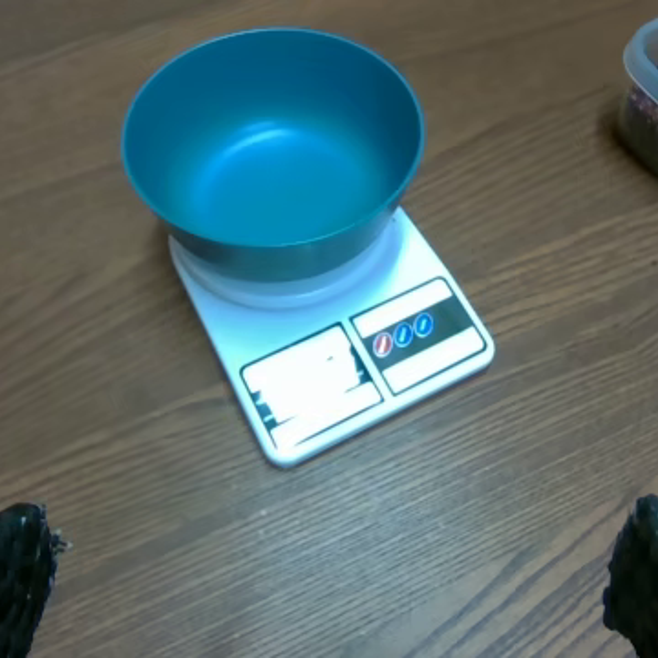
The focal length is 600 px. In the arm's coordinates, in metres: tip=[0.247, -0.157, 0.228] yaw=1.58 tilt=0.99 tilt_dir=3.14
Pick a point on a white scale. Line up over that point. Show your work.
White scale: at (342, 344)
Going straight down, the gripper lands at: (330, 633)
Gap right in the image ≈ 0.005 m
Gap up in the image ≈ 0.154 m
Image right, in the arm's axes = (cos(yaw), sin(yaw)) = (cos(1.58), sin(1.58)) = (-0.009, 1.000)
Image up, in the arm's axes = (-sin(yaw), cos(yaw)) = (-1.000, -0.009)
Move = gap right × image right + gap up × image up = 0.005 × (-0.009, 1.000) + 0.154 × (-1.000, -0.009) = (-0.154, 0.004) m
Target = tip + move = (0.247, -0.157) + (-0.154, 0.004) = (0.093, -0.153) m
Distance to move = √((-0.154)² + 0.004²) = 0.154 m
Lined up before the move (within 0.02 m)? 0.154 ≥ 0.02, so no
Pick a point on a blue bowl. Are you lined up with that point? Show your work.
Blue bowl: at (273, 145)
Going straight down, the gripper lands at: (330, 633)
Gap right in the image ≈ -0.043 m
Gap up in the image ≈ 0.291 m
Image right, in the arm's axes = (cos(yaw), sin(yaw)) = (cos(1.58), sin(1.58)) = (-0.009, 1.000)
Image up, in the arm's axes = (-sin(yaw), cos(yaw)) = (-1.000, -0.009)
Move = gap right × image right + gap up × image up = -0.043 × (-0.009, 1.000) + 0.291 × (-1.000, -0.009) = (-0.291, -0.046) m
Target = tip + move = (0.247, -0.157) + (-0.291, -0.046) = (-0.044, -0.203) m
Distance to move = √((-0.291)² + (-0.046)²) = 0.295 m
Lined up (within 0.02 m)? 0.295 ≥ 0.02, so no
